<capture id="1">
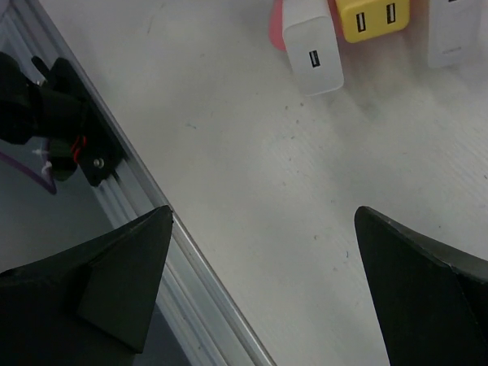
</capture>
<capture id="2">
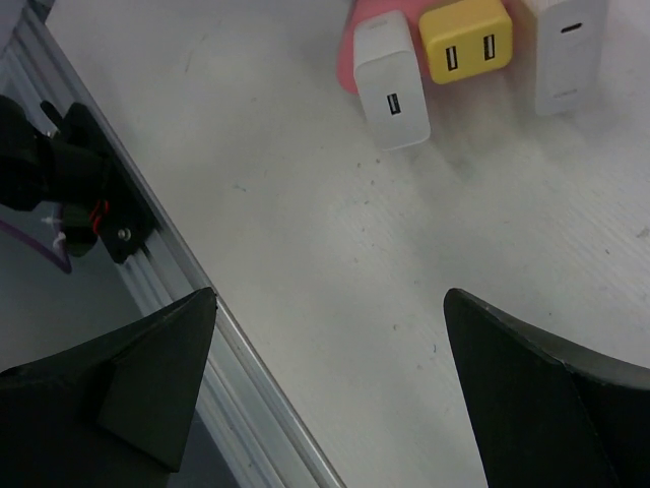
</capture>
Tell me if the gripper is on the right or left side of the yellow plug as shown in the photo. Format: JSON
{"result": "left"}
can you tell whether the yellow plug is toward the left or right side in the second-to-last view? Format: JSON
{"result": "right"}
